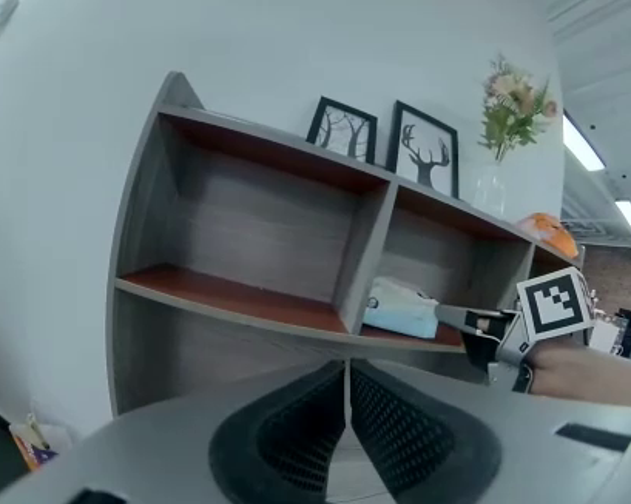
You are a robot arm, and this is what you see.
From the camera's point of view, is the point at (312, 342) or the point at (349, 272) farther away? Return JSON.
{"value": "point at (312, 342)"}
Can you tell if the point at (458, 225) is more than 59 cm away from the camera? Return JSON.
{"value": false}
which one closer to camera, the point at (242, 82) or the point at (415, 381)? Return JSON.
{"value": "point at (415, 381)"}
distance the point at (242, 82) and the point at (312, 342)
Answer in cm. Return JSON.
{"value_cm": 49.6}
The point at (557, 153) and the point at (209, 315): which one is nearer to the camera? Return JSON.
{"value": "point at (209, 315)"}
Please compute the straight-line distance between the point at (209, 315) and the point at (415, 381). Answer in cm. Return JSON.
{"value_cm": 25.0}
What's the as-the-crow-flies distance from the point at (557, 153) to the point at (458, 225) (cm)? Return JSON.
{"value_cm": 56.2}
